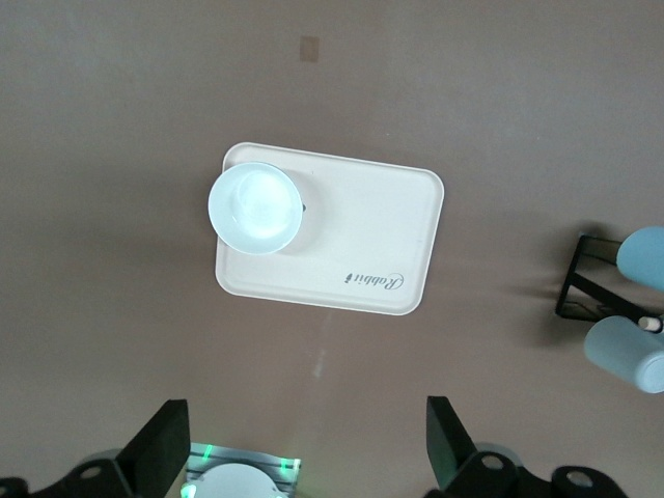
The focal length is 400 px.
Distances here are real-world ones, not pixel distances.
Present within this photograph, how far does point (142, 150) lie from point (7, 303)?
31.9 cm

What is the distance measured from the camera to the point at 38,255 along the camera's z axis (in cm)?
57.8

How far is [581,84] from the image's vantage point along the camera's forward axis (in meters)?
0.532

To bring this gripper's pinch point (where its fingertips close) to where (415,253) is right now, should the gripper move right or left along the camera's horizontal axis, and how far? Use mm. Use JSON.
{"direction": "right", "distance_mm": 128}

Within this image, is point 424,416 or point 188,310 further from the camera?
point 424,416

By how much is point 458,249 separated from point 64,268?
57.8 centimetres

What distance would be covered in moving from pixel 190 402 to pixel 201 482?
14.5 centimetres

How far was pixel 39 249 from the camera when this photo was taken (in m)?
0.575

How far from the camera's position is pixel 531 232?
1.932 ft

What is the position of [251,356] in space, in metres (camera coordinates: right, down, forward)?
(-0.132, 0.162, 0.633)

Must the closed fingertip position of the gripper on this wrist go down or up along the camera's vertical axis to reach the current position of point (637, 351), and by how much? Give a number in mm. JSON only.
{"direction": "down", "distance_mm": 55}

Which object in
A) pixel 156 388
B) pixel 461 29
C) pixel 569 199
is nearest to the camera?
pixel 461 29

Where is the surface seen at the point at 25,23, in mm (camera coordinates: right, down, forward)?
(-383, -285, 495)

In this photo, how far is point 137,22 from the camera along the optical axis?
49.8 cm

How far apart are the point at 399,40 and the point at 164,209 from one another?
389 mm

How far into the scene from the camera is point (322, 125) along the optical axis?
539mm

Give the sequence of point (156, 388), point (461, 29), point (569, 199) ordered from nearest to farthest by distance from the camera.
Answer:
point (461, 29)
point (569, 199)
point (156, 388)

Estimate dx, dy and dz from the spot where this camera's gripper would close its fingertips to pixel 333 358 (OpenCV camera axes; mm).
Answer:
(8, 104, 473)

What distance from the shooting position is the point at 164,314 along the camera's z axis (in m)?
0.609

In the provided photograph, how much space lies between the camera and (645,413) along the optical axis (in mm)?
683

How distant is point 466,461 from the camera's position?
111mm

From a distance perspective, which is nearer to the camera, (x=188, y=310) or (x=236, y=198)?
(x=236, y=198)

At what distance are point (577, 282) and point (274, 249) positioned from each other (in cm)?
44.0

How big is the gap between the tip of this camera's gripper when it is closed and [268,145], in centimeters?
43.9

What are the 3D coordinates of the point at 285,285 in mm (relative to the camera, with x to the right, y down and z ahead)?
(-74, 48, 600)

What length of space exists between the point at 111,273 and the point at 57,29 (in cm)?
32.2

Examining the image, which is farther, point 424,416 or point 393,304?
point 424,416
